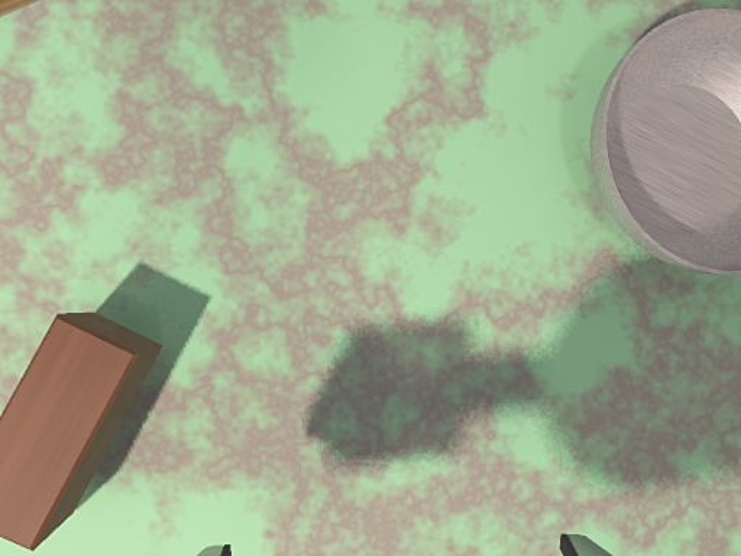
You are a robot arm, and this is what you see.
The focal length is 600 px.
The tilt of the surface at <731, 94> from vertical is 58°.
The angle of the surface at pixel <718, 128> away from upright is 90°.
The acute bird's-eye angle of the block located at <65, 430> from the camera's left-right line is 63°.
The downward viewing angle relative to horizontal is 82°.
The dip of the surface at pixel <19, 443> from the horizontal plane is 0°.
